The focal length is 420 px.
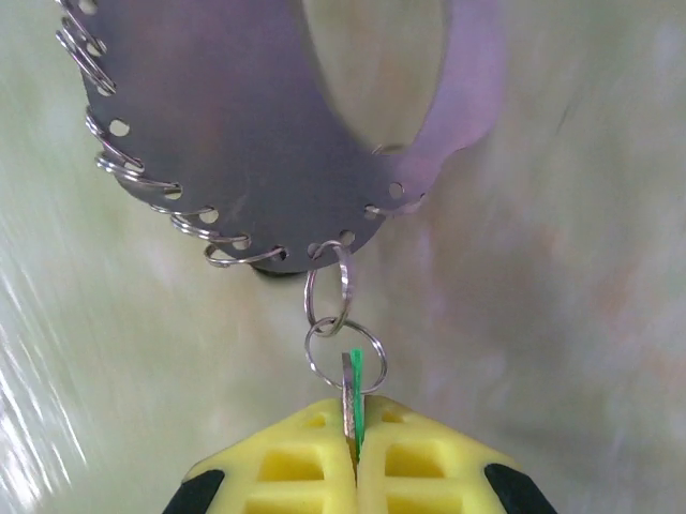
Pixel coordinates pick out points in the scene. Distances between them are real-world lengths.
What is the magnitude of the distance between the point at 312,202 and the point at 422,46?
0.229 feet

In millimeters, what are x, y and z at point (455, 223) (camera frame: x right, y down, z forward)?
(41, -13, 158)

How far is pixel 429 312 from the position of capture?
0.518 feet

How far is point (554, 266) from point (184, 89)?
15.6cm

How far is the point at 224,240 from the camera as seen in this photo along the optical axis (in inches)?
4.95

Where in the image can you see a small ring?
(345,353)

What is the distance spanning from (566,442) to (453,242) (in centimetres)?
11.2

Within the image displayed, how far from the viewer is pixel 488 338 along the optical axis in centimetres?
16.8

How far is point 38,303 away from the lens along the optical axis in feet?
0.379

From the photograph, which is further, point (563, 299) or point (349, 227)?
point (563, 299)

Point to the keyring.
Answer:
[233,261]

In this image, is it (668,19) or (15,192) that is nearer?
(15,192)

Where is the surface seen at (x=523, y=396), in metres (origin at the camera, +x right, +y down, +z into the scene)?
(0.076, 0.059, 0.177)

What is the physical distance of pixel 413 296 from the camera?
0.155m

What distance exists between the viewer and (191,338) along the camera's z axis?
0.130m

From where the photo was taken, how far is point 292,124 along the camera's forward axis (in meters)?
0.132

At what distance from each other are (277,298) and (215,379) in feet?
0.106

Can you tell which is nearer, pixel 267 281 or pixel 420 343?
pixel 267 281

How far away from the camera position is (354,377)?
83 mm
